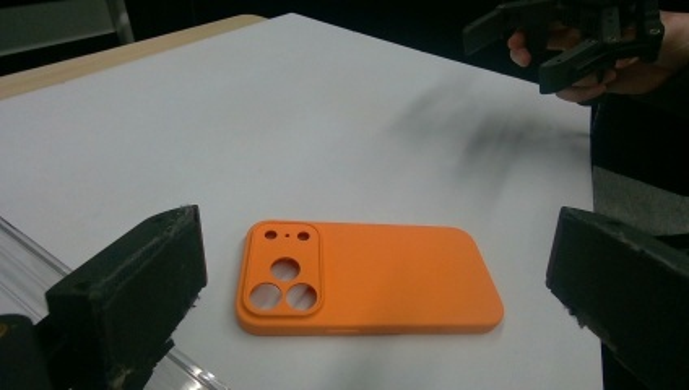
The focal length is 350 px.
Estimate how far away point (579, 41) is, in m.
0.310
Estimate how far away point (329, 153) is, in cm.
31.4
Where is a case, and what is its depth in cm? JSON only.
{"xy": [366, 275], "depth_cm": 20.7}
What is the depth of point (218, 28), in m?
0.581
